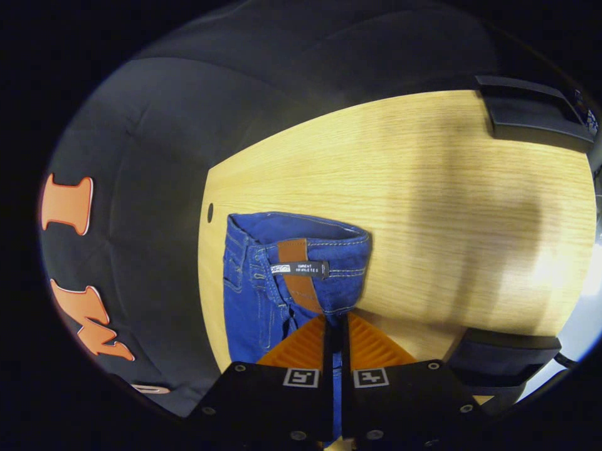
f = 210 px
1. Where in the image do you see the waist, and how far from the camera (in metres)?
column 301, row 244, 0.133m
